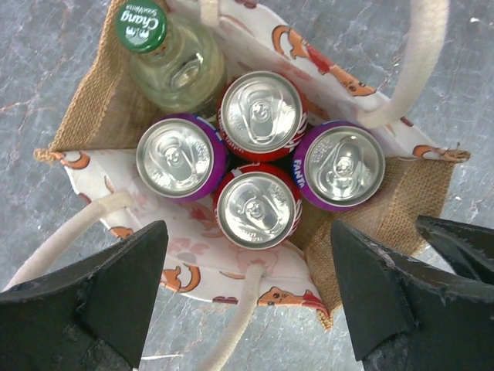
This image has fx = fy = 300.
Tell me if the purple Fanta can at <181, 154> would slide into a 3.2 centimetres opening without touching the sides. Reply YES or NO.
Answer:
NO
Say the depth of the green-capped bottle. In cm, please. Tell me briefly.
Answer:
17.9 centimetres from the camera.
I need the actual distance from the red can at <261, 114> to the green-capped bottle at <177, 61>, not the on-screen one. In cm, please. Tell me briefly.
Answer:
Somewhere around 6.1 centimetres.
